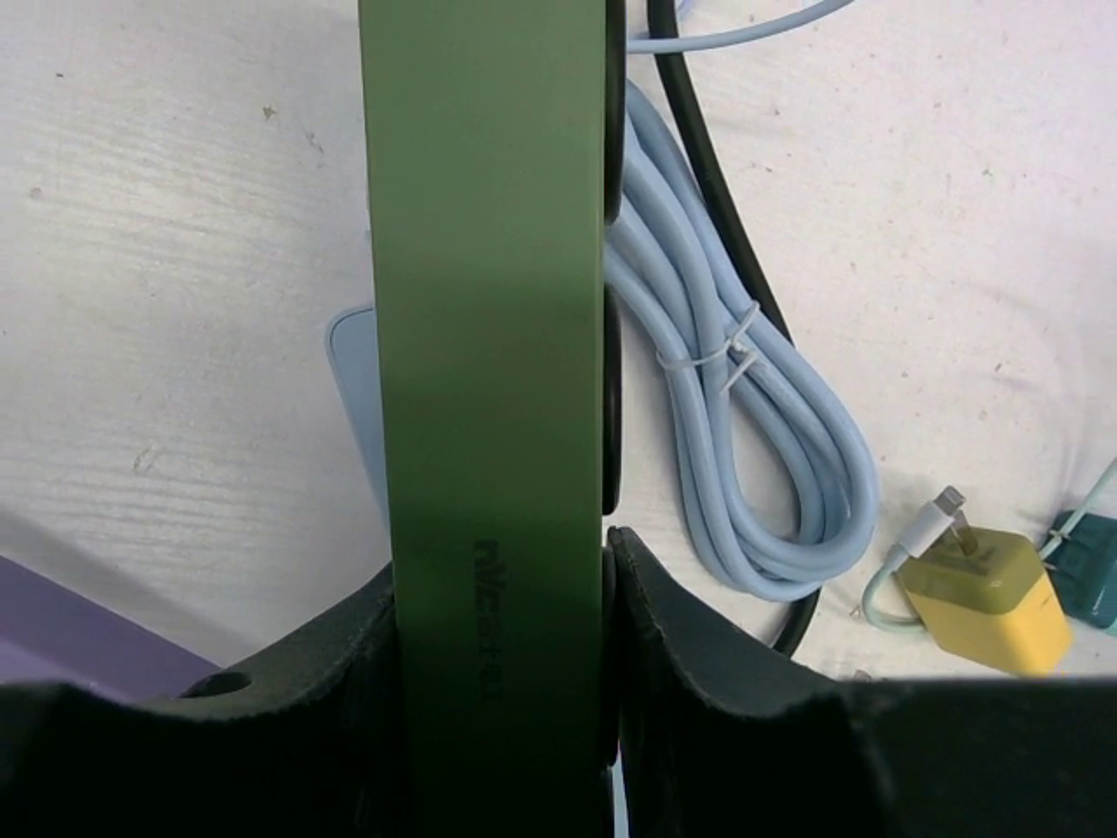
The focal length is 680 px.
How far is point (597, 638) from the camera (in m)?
0.089
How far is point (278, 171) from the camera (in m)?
0.170
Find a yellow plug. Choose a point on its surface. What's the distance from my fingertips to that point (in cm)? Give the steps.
Where the fingertips would meet: pixel (532, 537), depth ≈ 14.8 cm
Yellow plug: pixel (979, 589), depth ≈ 21.5 cm
Forward = object depth - fingertip depth = 21.5 - 14.8 = 6.7 cm
Right of the fingertips ≈ 13.9 cm
Down from the fingertips ≈ 2.8 cm
Straight-line distance = √(forward² + right² + down²) = √(6.7² + 13.9² + 2.8²) = 15.7 cm
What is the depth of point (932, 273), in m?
0.238
